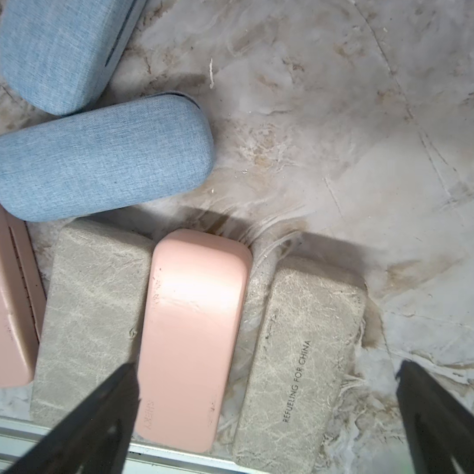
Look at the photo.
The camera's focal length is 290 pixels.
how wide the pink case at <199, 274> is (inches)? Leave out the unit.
3

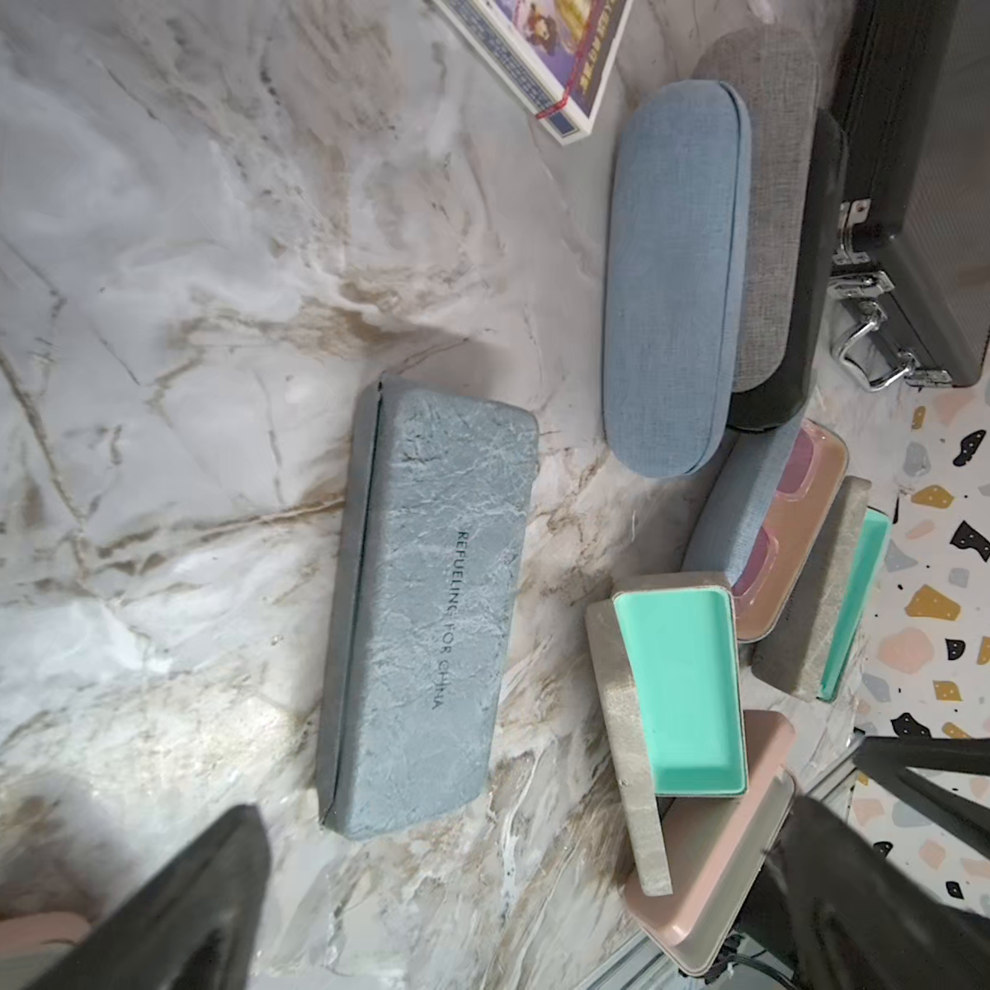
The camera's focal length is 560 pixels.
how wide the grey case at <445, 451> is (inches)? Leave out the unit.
3

